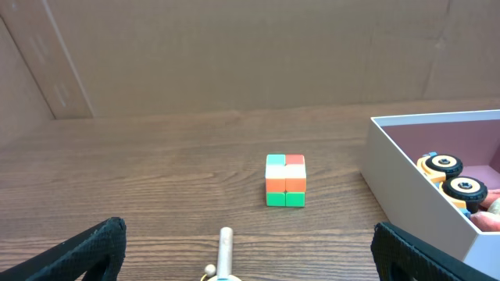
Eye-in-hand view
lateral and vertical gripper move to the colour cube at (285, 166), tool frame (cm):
right 4.3; down 9.8
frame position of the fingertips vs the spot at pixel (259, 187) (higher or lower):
lower
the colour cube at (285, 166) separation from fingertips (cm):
22.9
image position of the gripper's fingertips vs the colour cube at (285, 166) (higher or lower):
lower
